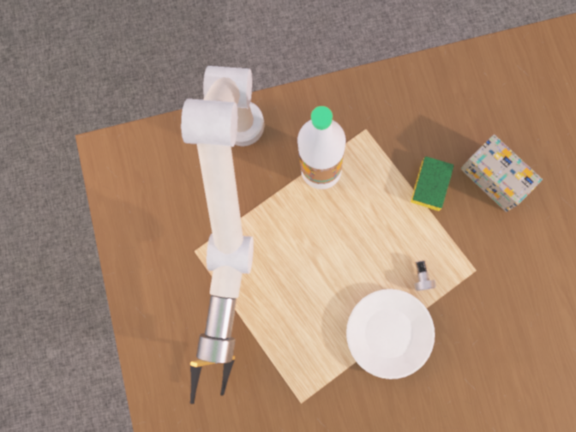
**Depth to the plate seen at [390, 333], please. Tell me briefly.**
That's 110.5 cm.

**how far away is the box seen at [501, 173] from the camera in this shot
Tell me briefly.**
About 107.8 cm from the camera.

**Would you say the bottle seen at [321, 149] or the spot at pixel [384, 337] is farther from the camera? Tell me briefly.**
The spot at pixel [384, 337].

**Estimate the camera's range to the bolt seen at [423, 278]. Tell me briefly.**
The camera is 109.5 cm from the bolt seen at [423, 278].

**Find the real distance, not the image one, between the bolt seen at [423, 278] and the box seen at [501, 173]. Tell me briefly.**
Approximately 23.0 cm.

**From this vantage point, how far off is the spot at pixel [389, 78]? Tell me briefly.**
The spot at pixel [389, 78] sits about 119.6 cm away.

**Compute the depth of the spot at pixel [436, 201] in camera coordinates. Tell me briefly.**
111.7 cm from the camera.

